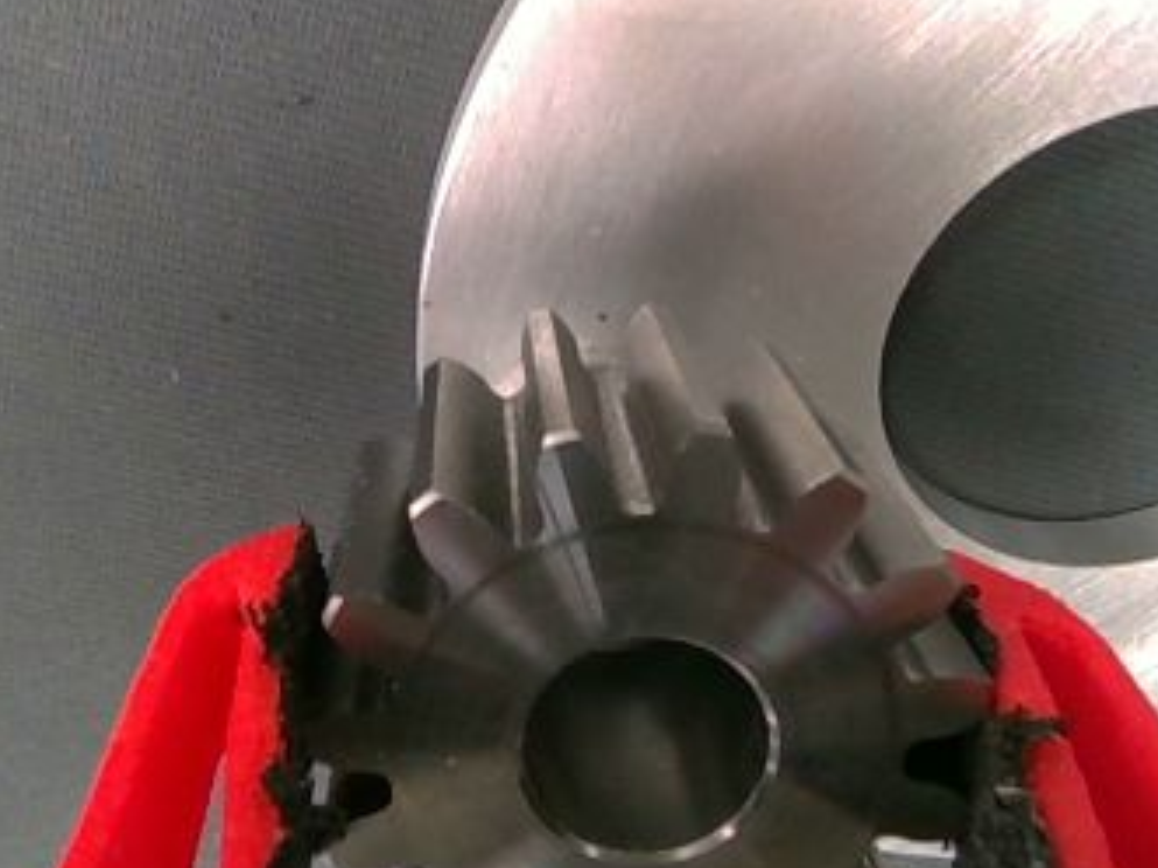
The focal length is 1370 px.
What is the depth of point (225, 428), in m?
0.134
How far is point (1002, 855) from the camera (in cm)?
7.6
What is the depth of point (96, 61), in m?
0.118
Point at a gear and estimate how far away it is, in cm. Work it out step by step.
Pixel: (659, 663)
Endpoints: (347, 538), (950, 834)
Span in pixels = √((950 − 347)² + (834 − 538)²) = 672 px
Real span ≈ 4.1 cm
Distance from the camera = focal length × real span / span in pixels = 1370 × 4.1 / 672 = 8.4 cm
